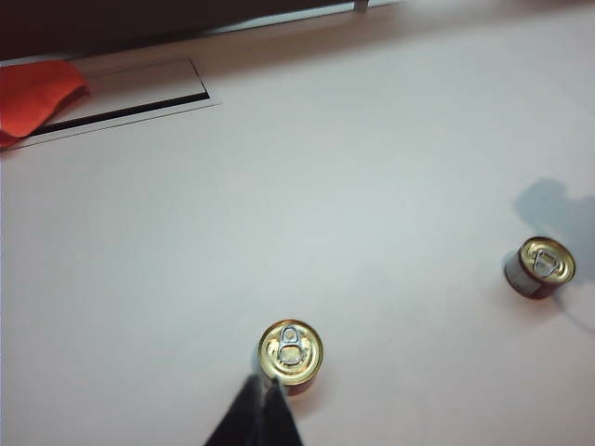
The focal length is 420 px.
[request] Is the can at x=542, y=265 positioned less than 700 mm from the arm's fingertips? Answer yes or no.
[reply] yes
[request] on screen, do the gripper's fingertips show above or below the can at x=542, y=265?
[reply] below
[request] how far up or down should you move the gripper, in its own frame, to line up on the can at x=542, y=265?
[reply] down by 163 mm
